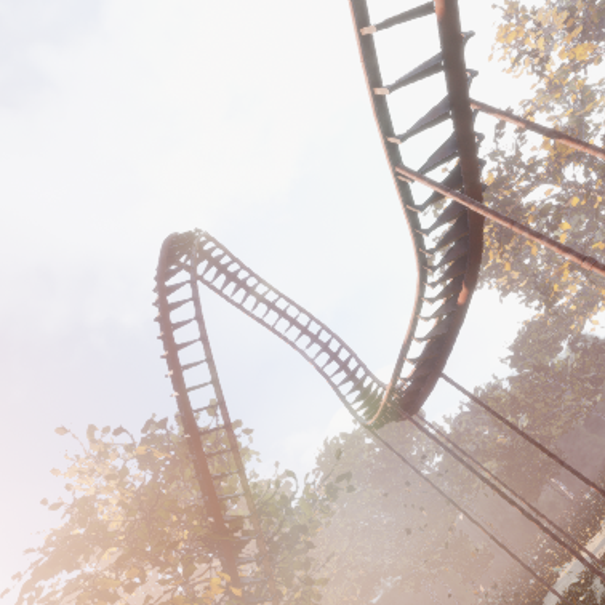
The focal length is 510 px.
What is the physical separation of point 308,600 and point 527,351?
189 ft

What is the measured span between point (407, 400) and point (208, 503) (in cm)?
934

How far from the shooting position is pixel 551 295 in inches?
1870

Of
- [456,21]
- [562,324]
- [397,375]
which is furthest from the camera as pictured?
[562,324]

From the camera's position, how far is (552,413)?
70303 mm

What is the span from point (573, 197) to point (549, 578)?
32.7 m

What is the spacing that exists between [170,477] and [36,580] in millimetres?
6839

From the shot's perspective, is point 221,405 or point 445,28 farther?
point 221,405

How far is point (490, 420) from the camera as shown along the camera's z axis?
79.8 m

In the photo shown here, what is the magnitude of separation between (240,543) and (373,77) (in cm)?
1746

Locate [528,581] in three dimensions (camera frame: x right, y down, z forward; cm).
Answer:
(1845, 2297, 4206)

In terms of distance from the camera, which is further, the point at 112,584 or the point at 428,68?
the point at 112,584

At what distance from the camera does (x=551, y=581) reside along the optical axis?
30077mm

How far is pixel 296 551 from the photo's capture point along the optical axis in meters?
24.4

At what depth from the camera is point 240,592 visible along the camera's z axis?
1906 centimetres

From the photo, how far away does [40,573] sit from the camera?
21.1 m

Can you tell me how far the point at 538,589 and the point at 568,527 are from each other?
13526 mm

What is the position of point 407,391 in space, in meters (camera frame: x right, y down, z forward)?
(3.52, 3.06, 17.50)

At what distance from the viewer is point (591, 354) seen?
72.6 metres

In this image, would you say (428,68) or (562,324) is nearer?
(428,68)

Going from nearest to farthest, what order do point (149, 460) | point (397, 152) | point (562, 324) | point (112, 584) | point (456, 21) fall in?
1. point (456, 21)
2. point (397, 152)
3. point (112, 584)
4. point (149, 460)
5. point (562, 324)

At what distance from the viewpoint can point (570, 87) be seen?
5410 cm

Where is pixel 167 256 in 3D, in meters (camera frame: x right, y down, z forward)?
(-6.04, -1.97, 22.49)
